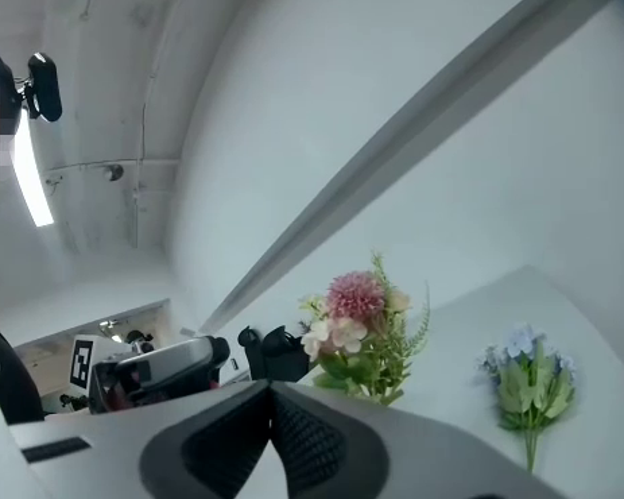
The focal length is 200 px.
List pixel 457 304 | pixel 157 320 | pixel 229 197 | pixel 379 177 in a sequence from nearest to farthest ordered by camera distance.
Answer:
1. pixel 457 304
2. pixel 379 177
3. pixel 229 197
4. pixel 157 320

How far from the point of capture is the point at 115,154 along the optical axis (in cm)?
139.4

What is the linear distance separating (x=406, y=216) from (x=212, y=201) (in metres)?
1.47

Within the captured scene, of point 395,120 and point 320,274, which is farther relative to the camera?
point 320,274

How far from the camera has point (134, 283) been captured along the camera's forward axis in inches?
88.77

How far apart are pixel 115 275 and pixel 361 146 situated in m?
3.35

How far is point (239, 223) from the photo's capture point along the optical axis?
1.41m

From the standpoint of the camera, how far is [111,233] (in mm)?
2148

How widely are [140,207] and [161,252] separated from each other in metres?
1.00

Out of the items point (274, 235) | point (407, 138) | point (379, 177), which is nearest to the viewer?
point (407, 138)

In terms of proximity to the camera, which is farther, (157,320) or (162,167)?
(157,320)

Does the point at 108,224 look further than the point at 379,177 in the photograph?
Yes

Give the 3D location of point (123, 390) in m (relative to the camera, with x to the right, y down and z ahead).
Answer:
(-0.175, 0.128, 0.111)

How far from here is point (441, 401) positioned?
306 mm

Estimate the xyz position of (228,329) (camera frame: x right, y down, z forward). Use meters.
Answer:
(-0.989, 0.949, 2.160)

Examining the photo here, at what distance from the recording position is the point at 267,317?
5.307 feet

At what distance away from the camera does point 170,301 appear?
8.355 feet

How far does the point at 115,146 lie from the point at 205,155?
0.96m

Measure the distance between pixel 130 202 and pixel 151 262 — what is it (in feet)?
3.35

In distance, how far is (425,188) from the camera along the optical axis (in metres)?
0.83

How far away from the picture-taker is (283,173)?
1089 millimetres

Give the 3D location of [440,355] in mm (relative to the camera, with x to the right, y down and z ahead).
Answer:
(358, 269, 473)

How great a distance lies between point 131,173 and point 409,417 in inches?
111.29
